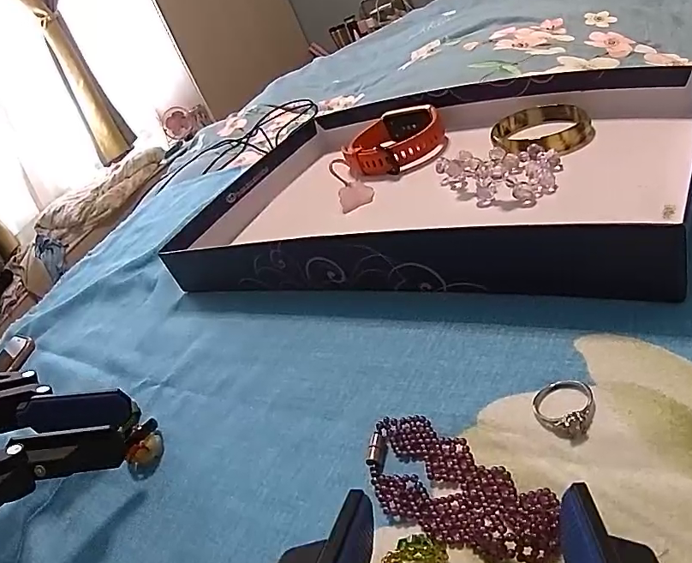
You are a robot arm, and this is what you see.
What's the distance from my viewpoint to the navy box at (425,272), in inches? around 8.3 inches
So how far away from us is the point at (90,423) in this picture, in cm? around 22.6 centimetres
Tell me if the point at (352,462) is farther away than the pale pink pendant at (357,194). no
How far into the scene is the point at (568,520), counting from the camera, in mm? around 98 millimetres
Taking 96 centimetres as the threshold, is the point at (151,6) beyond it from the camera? yes
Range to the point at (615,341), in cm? around 15.2 centimetres
